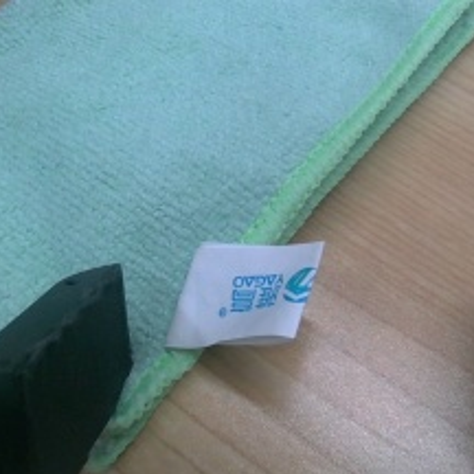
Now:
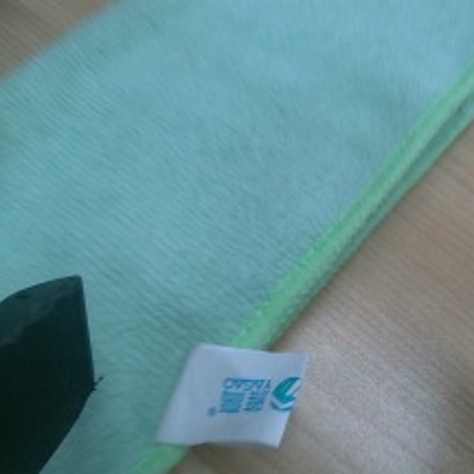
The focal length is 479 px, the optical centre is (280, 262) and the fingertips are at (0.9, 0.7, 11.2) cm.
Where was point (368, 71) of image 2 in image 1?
out of view
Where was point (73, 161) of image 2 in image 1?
[61, 77]
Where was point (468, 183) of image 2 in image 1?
out of view
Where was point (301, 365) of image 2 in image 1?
[315, 254]
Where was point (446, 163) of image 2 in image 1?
[455, 74]
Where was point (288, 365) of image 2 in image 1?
[301, 256]
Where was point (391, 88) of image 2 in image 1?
[391, 1]
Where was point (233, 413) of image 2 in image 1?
[245, 311]
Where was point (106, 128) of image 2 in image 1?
[95, 50]
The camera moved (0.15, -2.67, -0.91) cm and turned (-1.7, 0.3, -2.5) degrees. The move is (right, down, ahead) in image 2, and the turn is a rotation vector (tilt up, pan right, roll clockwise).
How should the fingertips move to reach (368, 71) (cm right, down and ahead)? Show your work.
Match in image 1: out of view, so can't triangulate
Depth by eye ≈ 15.7 cm
Right of the camera = (x − centre x) × depth / focal length = (368 − 280) × 15.7 / 479 = 2.9 cm
Down from the camera = (y − centre y) × depth / focal length = (71 − 262) × 15.7 / 479 = -6.3 cm
Offset = (right, down, depth) − fingertips = (2.9, -6.3, 15.7) − (0.9, 0.7, 11.2) = (2.0, -7.0, 4.5) cm
Between the fingers? no
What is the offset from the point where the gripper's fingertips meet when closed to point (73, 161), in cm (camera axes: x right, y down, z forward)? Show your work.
Match in image 1: (61, 77)
Lens distortion: small
With the camera's turn undone = (61, 77) rotated by (1.7, -0.3, 2.5) degrees = (64, 50)
Shift in y = 50 − 161 = -111 px
Pixels from centre = 50 − 262 = -212 px
Depth = (focal length × move down − pixels from centre × move ahead) / shift = (479 × (-2.67) − (-212) × (-0.91)) / (-111) = (-1278.93 − 192.92) / (-111) = -1471.85 / (-111) = 13.3 cm
Right of the camera = (x − centre x) × depth / focal length = (73 − 280) × 13.3 / 479 = -5.7 cm
Down from the camera = (y − centre y) × depth / focal length = (161 − 262) × 13.3 / 479 = -2.8 cm
Offset = (right, down, depth) − fingertips = (-5.7, -2.8, 13.3) − (0.9, 0.7, 11.2) = (-6.6, -3.5, 2.1) cm
Between the fingers? no
